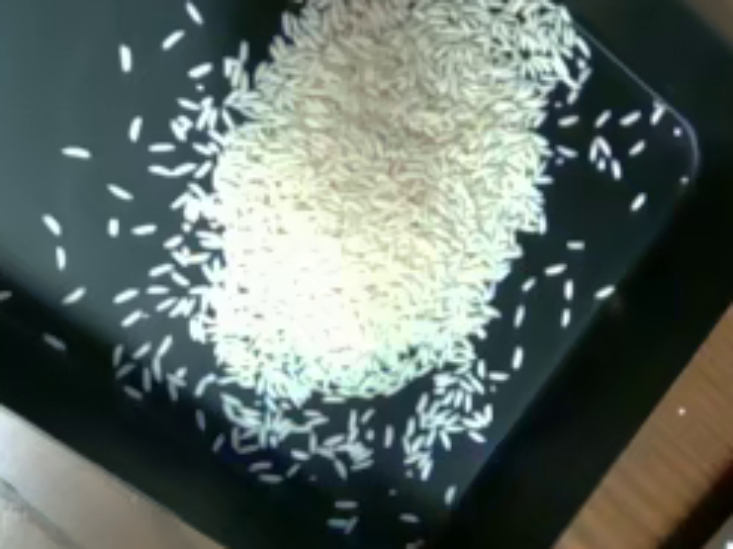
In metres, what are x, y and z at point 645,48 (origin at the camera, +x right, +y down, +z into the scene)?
(0.083, -0.067, 0.285)

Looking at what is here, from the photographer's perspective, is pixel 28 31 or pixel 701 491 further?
pixel 701 491

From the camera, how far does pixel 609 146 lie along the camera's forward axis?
296mm

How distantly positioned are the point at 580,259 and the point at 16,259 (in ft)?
0.547

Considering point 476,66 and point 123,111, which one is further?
point 476,66

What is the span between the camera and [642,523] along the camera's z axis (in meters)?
0.326

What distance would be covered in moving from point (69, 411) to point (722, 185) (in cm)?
20.4

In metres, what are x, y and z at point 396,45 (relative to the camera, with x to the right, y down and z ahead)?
(0.008, -0.066, 0.275)

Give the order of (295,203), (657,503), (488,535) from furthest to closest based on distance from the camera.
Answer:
(657,503) → (488,535) → (295,203)

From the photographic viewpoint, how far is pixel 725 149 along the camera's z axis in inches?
11.69

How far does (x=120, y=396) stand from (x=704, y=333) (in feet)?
0.550

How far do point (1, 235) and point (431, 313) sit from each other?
0.410ft

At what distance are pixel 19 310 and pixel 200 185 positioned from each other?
0.060 meters

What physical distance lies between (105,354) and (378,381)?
3.16 inches

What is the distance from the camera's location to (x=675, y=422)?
0.322 meters

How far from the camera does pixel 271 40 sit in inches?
10.51

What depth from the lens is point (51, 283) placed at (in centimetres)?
26.5

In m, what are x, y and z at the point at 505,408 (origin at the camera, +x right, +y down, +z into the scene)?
(0.043, 0.041, 0.304)

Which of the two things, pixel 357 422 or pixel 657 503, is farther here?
pixel 657 503

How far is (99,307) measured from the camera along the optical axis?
26.9 centimetres

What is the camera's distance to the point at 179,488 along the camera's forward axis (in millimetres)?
266

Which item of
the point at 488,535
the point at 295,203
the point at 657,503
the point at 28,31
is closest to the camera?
the point at 28,31

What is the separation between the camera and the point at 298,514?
29.2 centimetres
